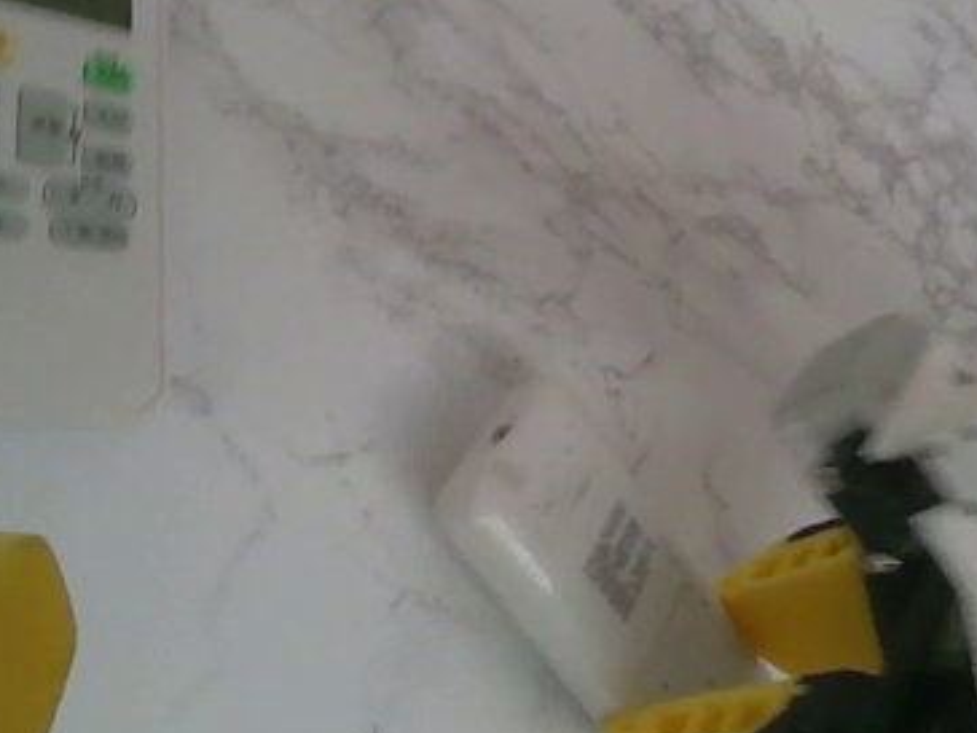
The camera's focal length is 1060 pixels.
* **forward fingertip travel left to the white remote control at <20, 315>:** 0.106 meters
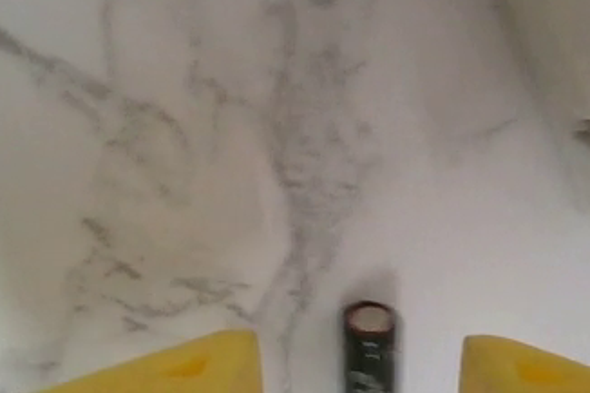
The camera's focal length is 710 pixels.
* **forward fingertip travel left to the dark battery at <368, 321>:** 0.021 meters
